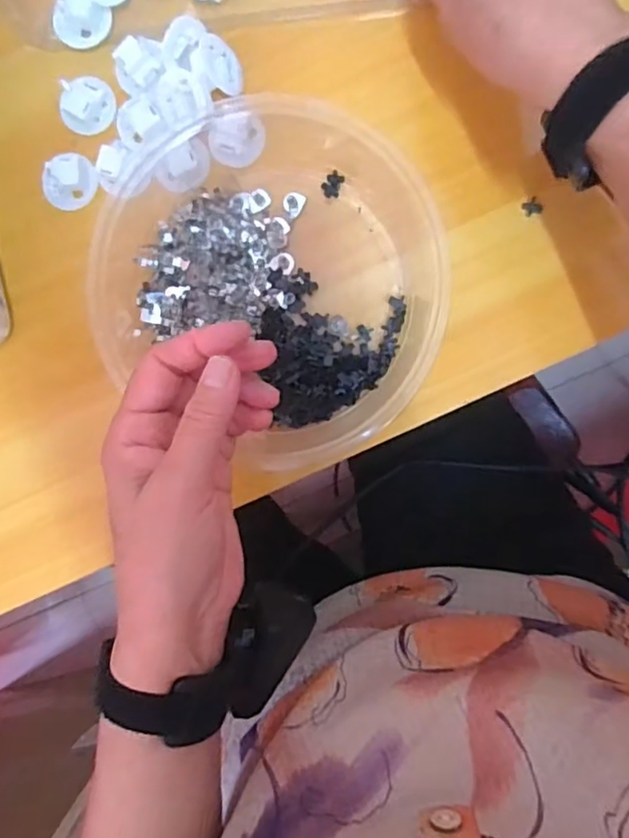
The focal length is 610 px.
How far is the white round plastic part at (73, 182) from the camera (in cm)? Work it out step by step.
Edge pixels: (70, 152), (70, 212)
True size ≈ 3.4 cm
Apparent size = 212 − 152 = 60 px
Depth = focal length × true size / apparent size = 610 × 3.4 / 60 = 34.6 cm
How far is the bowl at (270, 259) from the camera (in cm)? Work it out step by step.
Edge pixels: (270, 94), (270, 472)
True size ≈ 20.7 cm
Apparent size = 472 − 94 = 378 px
Depth = focal length × true size / apparent size = 610 × 20.7 / 378 = 33.4 cm
